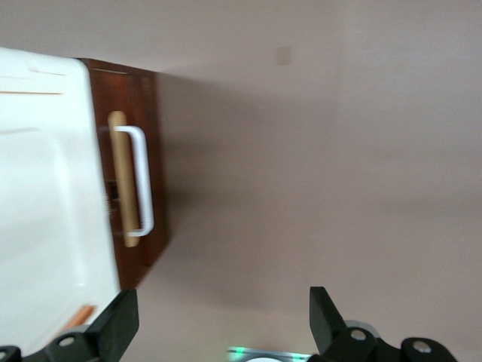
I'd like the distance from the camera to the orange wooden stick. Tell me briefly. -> Roughly 35.0 centimetres.
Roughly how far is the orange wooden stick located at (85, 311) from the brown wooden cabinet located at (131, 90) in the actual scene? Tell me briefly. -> Somewhere around 31.3 centimetres.
